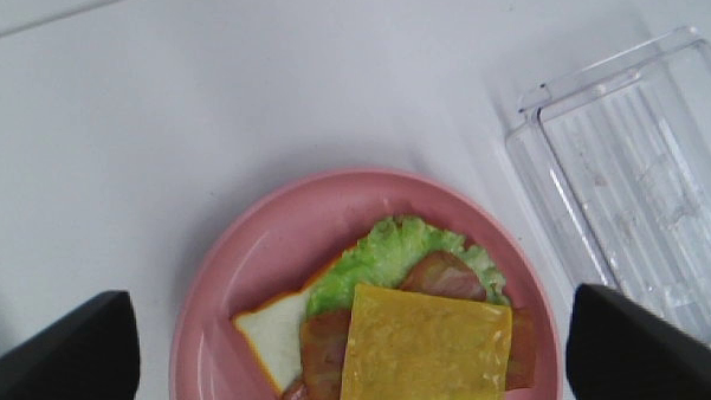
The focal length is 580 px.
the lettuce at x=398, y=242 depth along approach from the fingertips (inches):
7.3
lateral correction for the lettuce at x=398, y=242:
right
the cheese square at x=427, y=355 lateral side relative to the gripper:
right
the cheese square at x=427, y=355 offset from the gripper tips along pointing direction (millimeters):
149
